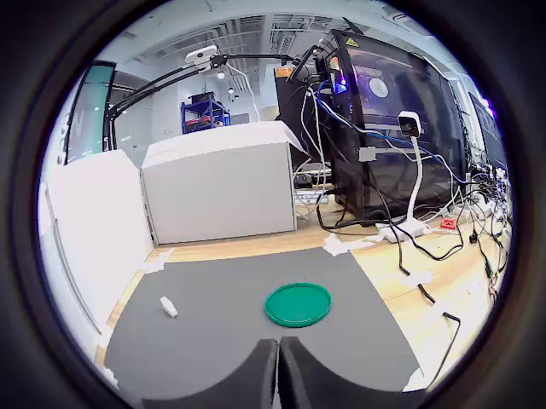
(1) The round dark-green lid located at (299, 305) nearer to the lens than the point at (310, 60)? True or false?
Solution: True
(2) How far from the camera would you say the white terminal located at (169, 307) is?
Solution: 27.2 centimetres
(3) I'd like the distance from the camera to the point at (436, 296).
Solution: 22.4 centimetres
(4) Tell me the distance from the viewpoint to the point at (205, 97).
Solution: 317.9 centimetres
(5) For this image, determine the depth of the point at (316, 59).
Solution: 49.2 centimetres
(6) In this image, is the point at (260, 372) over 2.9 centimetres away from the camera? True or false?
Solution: True
